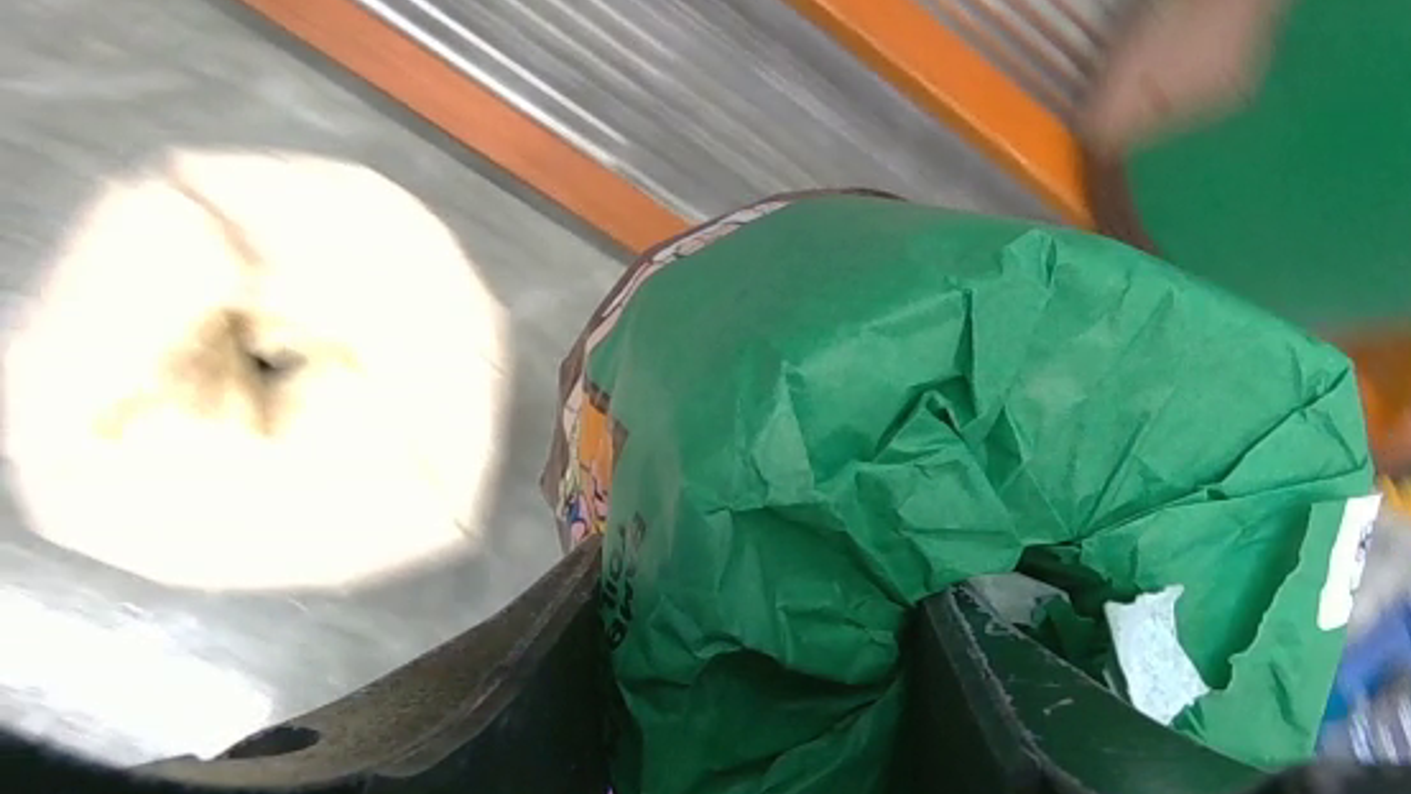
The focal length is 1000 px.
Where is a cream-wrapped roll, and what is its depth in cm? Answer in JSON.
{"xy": [258, 361], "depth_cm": 24.3}
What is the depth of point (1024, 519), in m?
0.118
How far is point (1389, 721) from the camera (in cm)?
55.0
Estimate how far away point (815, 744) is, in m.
0.115
